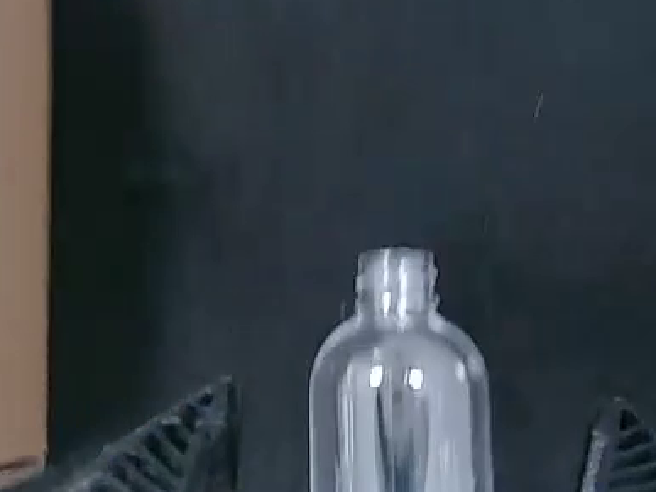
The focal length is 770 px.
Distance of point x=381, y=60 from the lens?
roughly 207mm

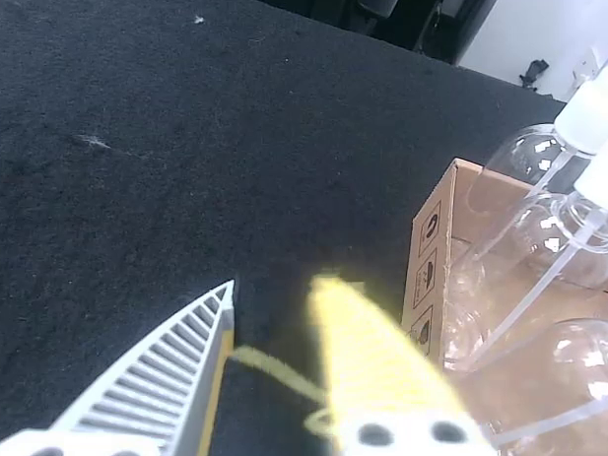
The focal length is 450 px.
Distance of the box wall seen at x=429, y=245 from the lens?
roughly 222mm

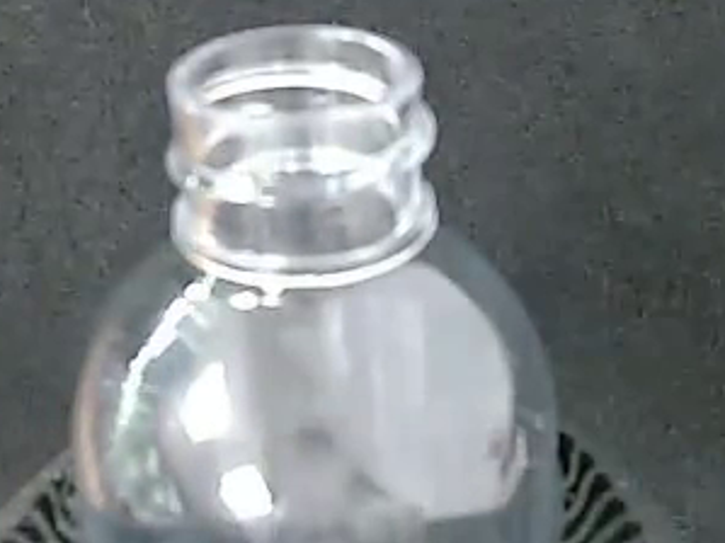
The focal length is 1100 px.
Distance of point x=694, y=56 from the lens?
roughly 211mm

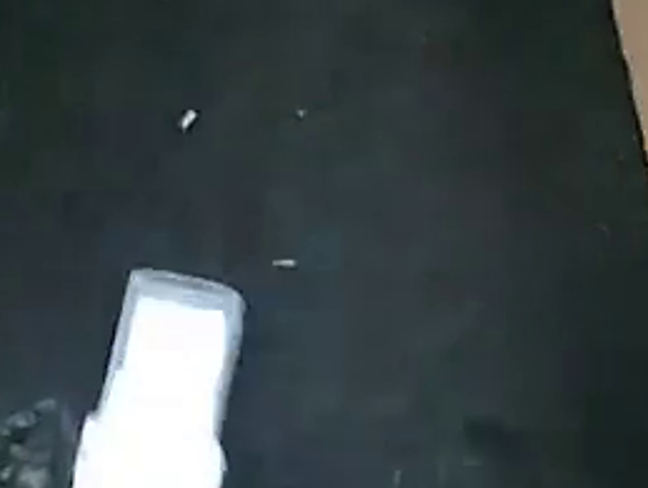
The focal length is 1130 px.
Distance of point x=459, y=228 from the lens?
roughly 185mm

